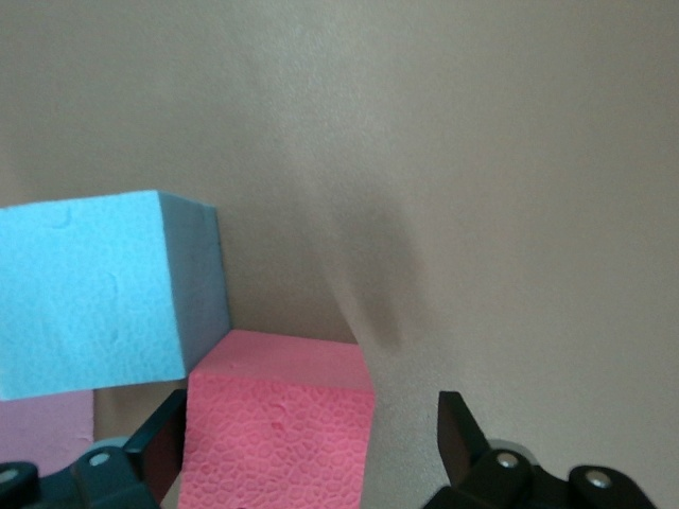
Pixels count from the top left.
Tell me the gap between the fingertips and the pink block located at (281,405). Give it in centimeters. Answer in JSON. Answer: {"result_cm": 4}
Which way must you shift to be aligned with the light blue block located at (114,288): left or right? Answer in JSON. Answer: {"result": "left"}
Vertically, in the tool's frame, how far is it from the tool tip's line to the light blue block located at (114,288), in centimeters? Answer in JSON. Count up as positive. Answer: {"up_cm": 6}
